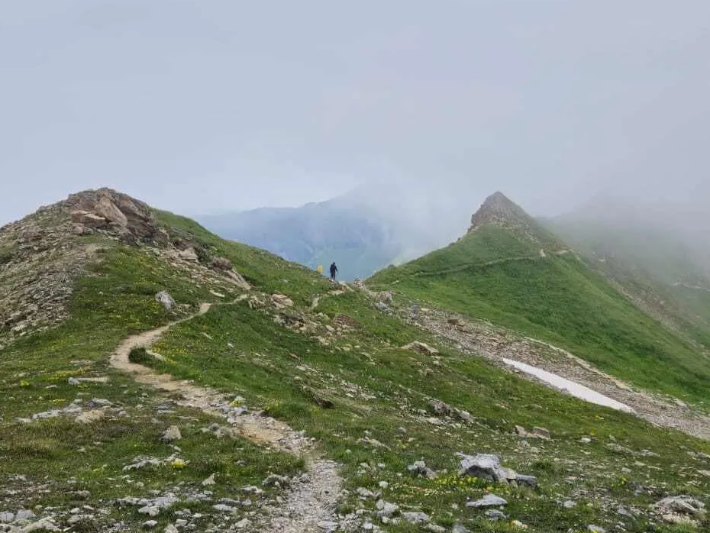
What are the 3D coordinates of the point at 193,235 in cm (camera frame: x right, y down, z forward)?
(-2201, -403, 7647)

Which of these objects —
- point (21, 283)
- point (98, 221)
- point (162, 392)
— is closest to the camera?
point (162, 392)

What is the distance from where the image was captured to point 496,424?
3866 centimetres

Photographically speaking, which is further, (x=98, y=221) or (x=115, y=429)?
(x=98, y=221)

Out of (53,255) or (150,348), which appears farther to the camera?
(53,255)

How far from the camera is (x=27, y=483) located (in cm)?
1781

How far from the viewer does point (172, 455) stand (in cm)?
2148

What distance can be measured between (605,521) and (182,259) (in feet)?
161

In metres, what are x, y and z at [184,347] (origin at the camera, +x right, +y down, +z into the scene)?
(-11.19, 5.34, 36.74)

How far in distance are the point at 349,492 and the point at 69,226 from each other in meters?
48.3

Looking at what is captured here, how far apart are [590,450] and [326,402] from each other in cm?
1694

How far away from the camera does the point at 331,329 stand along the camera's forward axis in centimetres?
5155

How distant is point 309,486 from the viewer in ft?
68.7

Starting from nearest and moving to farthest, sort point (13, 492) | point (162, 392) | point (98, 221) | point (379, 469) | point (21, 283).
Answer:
1. point (13, 492)
2. point (379, 469)
3. point (162, 392)
4. point (21, 283)
5. point (98, 221)

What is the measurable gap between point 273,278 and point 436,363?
78.9ft

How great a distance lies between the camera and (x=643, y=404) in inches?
2829

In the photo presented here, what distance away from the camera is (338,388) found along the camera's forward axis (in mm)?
38206

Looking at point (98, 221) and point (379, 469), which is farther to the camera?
point (98, 221)

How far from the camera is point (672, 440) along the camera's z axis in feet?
154

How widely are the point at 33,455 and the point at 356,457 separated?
41.0 ft

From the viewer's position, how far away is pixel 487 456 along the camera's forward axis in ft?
82.7

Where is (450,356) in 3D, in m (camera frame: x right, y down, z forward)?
(9.44, 9.11, 56.67)

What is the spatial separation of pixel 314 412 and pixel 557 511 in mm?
14192
